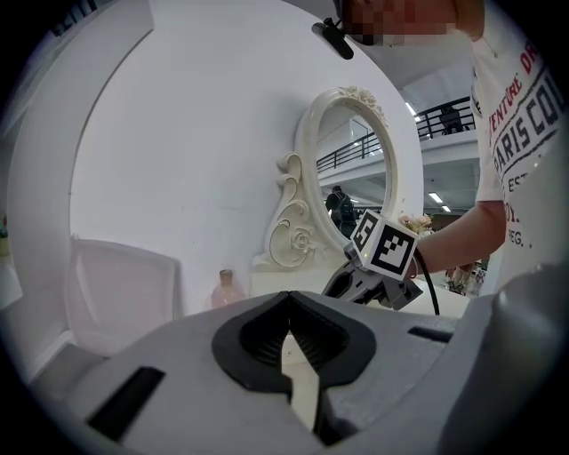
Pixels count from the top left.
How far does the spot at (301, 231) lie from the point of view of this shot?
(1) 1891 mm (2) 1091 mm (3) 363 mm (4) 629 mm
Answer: (3) 363 mm
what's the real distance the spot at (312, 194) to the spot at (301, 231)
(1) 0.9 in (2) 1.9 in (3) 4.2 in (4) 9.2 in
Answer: (3) 4.2 in
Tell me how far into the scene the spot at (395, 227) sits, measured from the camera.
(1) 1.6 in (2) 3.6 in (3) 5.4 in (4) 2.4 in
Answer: (3) 5.4 in
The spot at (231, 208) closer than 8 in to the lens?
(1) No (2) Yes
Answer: (1) No
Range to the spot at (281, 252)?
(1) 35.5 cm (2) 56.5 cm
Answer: (1) 35.5 cm
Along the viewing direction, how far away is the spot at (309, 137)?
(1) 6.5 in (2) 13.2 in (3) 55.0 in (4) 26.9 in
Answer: (2) 13.2 in
